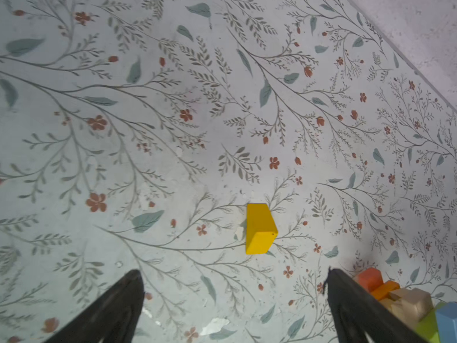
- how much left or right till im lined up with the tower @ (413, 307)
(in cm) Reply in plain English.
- Relative to the jaws, the side-to-side position of the tower @ (413, 307) is 19.0 cm right.
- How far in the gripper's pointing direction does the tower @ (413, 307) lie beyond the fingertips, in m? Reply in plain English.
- The fingertips would come level with the tower @ (413, 307) after a forward move of 0.062 m.
